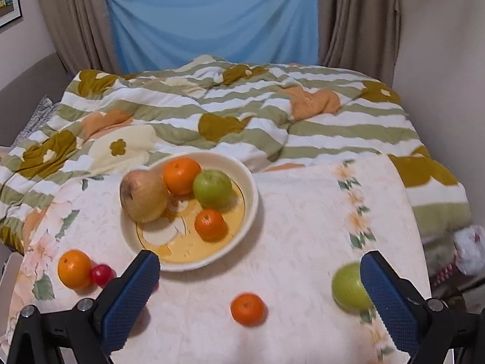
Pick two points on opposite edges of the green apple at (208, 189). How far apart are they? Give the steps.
Actual size ≈ 5.1 cm
Edge pixels: (192, 189), (232, 189)
Apparent size = 232 - 192 = 40 px
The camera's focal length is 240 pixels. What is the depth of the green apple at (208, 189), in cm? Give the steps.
Distance = focal length * actual size / apparent size = 240 * 5.1 / 40 = 30.6 cm
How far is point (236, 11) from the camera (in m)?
1.12
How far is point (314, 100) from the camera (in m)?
0.83
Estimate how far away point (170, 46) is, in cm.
126.7
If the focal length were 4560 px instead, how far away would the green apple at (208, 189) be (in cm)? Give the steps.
Distance = focal length * actual size / apparent size = 4560 * 5.1 / 40 = 581.4 cm
